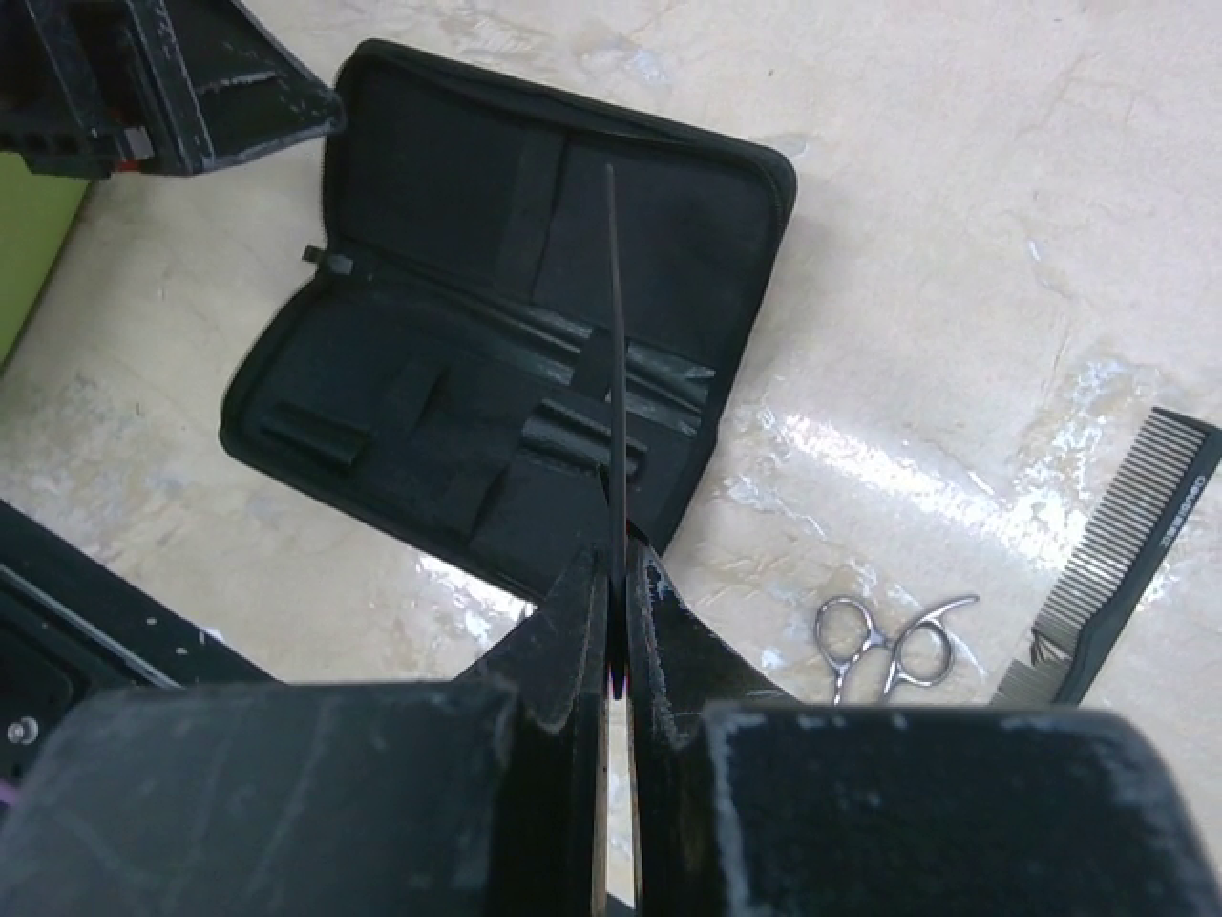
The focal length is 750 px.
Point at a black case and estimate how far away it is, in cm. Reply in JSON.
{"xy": [422, 390], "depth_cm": 34.7}
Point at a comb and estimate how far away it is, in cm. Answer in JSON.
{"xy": [1142, 511], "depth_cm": 28.9}
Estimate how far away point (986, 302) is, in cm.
30.9
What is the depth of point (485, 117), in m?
0.35
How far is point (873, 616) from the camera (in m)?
0.31
